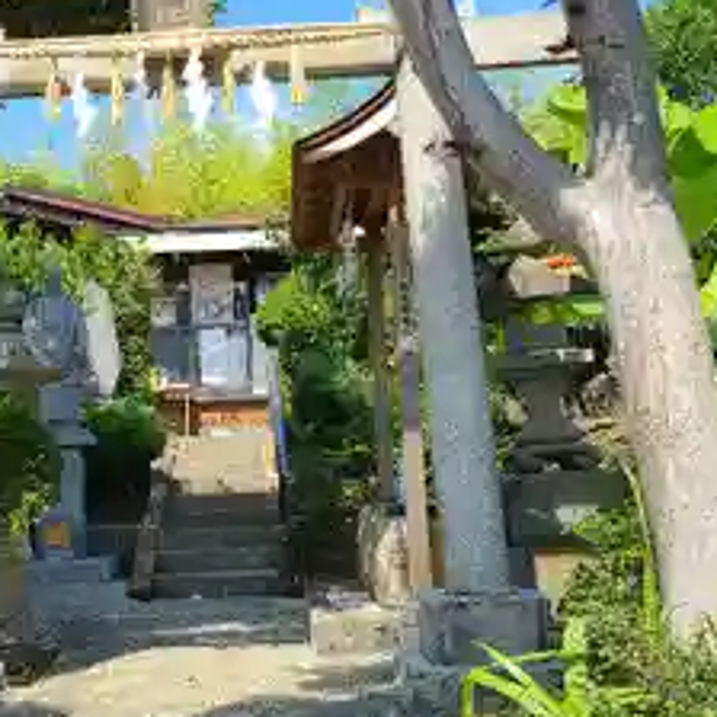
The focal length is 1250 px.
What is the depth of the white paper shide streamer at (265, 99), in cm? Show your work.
Edges: (255, 63), (271, 128)
Actual size ≈ 32.7 cm
Apparent size = √((271 - 255)² + (128 - 63)²) = 67 px
Depth = focal length × actual size / apparent size = 1250 × 32.7 / 67 = 610.1 cm
